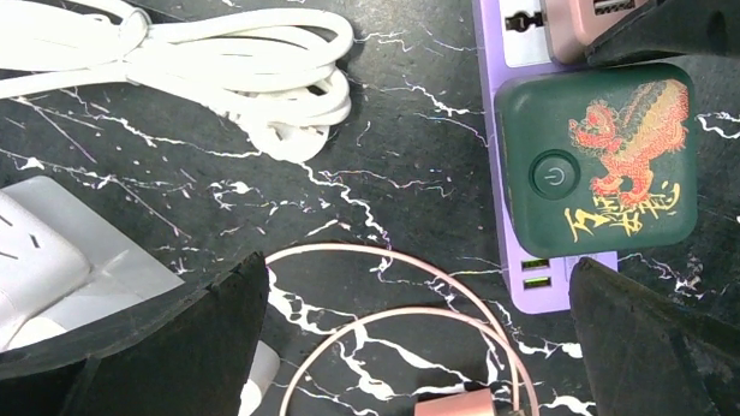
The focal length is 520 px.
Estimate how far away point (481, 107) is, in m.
0.243
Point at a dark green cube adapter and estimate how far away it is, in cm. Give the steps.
Position in the image: (595, 134)
Opposite edges: (502, 171), (695, 151)
Apparent span = sqrt((695 - 502)^2 + (171 - 151)^2) = 194 px
True span ≈ 5.7 cm
Distance = focal length * true span / apparent span = 520 * 5.7 / 194 = 15.3 cm
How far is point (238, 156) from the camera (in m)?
0.253
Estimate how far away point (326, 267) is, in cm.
26.8
